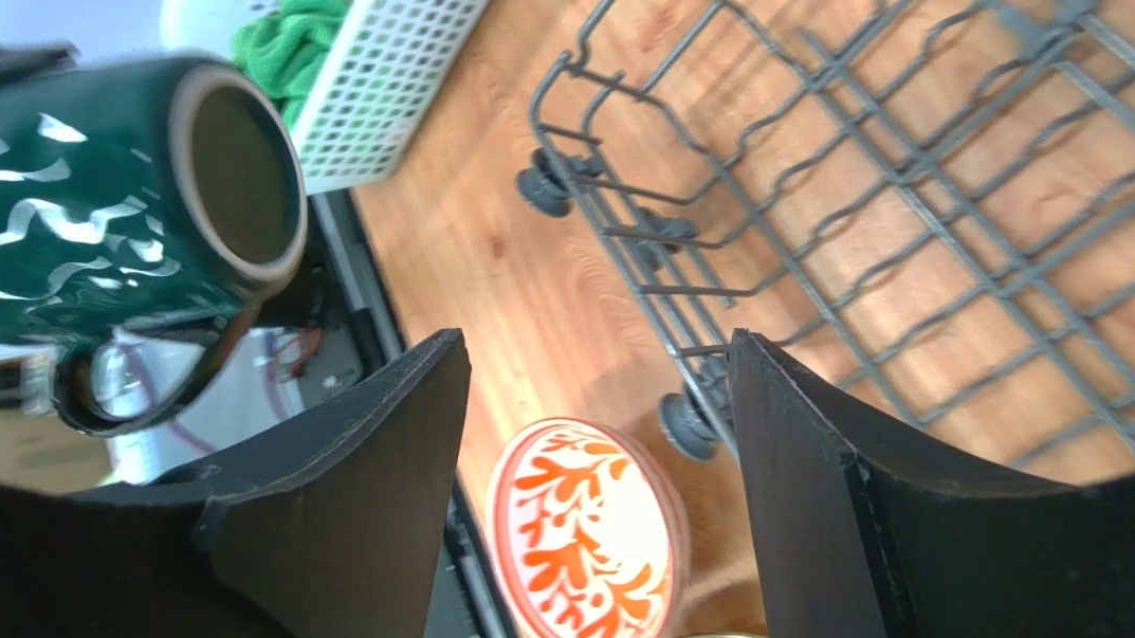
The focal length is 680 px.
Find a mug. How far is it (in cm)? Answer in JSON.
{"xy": [120, 182], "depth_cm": 19.0}
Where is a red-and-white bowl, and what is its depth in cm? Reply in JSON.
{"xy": [585, 523], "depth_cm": 36.7}
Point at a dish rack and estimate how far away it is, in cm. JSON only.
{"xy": [993, 68], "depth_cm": 26.5}
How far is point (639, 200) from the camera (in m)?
0.372
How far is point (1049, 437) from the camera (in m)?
0.248
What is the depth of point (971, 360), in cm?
26.6
